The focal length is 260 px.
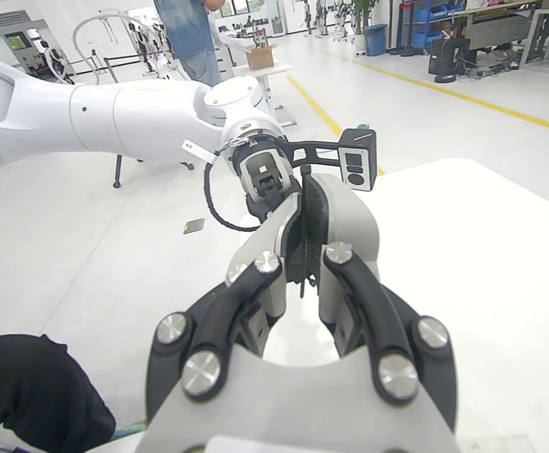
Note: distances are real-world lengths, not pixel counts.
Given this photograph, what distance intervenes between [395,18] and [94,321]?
5516 millimetres

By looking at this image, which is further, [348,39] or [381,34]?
[348,39]

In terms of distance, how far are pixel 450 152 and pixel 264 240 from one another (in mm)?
2183

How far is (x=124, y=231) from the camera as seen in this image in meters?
1.899

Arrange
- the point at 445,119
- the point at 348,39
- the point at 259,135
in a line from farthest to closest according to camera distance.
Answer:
the point at 348,39, the point at 445,119, the point at 259,135

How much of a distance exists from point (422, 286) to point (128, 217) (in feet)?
6.806

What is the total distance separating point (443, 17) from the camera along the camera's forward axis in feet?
10.734

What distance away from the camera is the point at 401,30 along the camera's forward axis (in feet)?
12.498

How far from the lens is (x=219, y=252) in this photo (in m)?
1.538

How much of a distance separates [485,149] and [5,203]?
13.456 feet

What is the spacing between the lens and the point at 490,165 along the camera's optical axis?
153.9 cm

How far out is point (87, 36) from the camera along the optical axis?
5.168 m

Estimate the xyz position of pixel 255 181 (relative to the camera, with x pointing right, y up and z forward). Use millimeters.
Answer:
(-16, 43, 235)

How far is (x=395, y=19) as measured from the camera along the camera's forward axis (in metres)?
3.797

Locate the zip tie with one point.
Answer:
[306,237]

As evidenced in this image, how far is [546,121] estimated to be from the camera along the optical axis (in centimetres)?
173.7

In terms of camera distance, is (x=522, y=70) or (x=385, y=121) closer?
(x=385, y=121)

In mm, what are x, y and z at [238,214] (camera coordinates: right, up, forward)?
(-227, 93, 1745)
